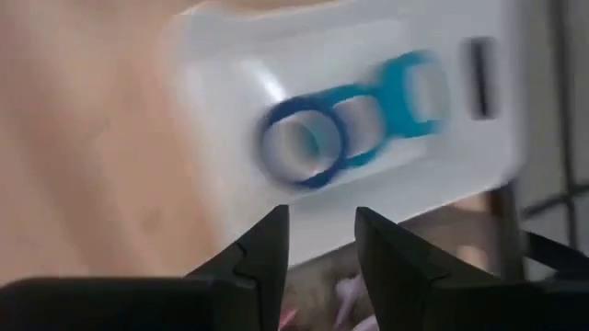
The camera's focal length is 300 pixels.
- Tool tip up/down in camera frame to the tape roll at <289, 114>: up
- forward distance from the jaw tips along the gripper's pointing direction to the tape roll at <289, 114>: 3.6 inches
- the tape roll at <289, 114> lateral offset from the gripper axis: left by 0.6 inches
